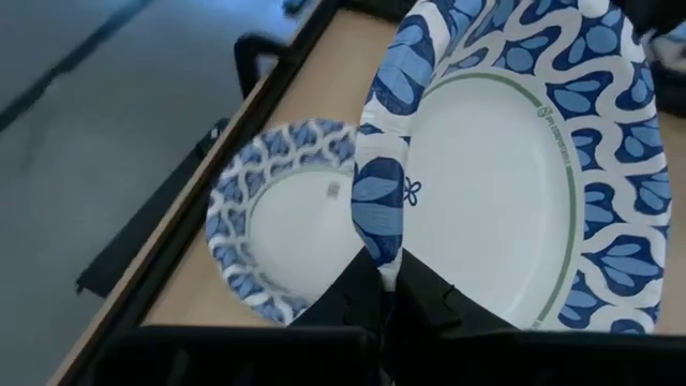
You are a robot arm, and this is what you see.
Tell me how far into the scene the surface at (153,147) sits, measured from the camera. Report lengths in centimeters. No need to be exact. 131 cm
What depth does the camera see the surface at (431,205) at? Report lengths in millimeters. 142 mm
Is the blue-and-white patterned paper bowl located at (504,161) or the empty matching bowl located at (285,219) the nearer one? the blue-and-white patterned paper bowl
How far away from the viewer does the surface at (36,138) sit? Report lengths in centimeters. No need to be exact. 128 cm
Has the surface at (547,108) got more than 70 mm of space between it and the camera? yep
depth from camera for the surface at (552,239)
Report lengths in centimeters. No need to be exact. 17 cm
